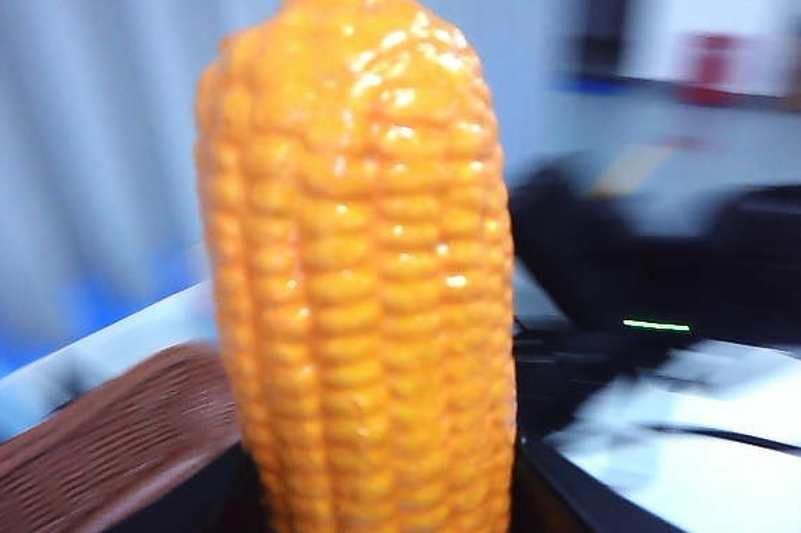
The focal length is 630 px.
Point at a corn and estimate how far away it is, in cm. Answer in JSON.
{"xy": [352, 185], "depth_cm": 8.7}
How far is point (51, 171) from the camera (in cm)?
74.4
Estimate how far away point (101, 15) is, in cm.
72.1
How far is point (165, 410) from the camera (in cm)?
36.9
